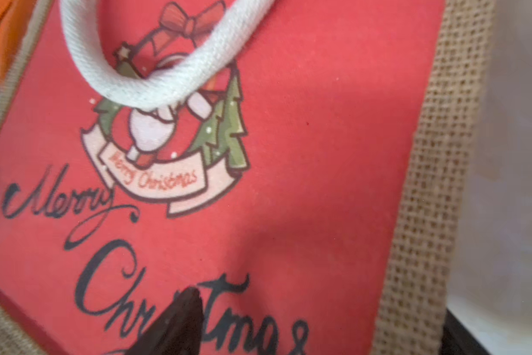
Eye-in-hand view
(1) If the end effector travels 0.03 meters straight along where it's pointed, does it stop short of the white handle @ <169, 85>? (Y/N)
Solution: Y.
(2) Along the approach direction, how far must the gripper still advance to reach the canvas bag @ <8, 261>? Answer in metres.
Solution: 0.052 meters.
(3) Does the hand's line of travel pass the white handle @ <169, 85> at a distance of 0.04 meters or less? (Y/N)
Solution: N.
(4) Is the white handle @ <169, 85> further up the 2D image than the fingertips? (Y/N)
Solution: Y.
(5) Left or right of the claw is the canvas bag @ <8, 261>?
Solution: Left.
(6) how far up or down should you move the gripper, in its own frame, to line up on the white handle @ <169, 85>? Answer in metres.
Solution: Up 0.050 meters.
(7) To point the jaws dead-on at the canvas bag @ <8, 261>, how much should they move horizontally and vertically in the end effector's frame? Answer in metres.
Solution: Left 0.167 meters; down 0.043 meters.
